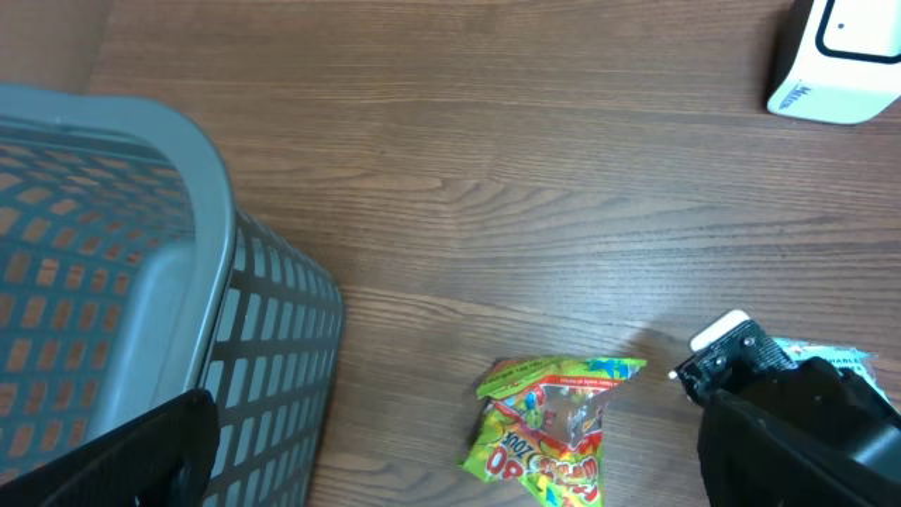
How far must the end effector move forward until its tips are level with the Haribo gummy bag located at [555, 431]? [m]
That'd be 0.209 meters.
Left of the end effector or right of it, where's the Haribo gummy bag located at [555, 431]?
right
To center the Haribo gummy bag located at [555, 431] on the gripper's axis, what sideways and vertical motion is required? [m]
Move the gripper 0.086 meters right and 0.230 meters down.
